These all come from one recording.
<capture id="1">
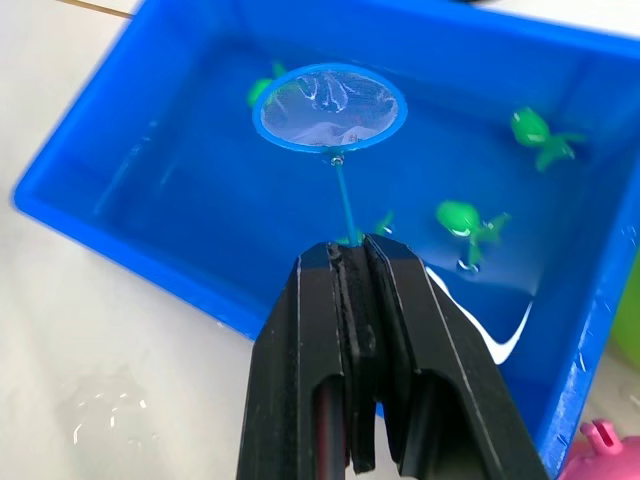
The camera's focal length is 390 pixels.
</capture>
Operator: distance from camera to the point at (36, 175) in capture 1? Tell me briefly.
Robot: Close to 21 centimetres.
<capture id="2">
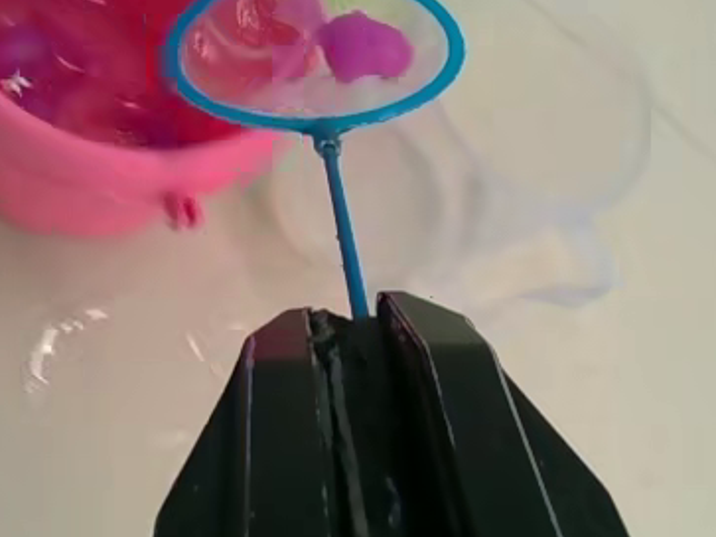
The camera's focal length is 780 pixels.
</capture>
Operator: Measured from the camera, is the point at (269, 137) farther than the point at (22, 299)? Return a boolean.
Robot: false
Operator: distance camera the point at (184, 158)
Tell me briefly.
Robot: Depth: 19 centimetres.
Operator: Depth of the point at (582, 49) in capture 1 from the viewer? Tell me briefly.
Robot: 17 centimetres.
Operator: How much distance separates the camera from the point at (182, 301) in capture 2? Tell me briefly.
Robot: It's 26 centimetres away.
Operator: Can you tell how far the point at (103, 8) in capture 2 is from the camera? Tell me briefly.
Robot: 25 centimetres or so.
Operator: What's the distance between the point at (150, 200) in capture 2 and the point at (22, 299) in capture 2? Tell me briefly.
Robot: 7 centimetres
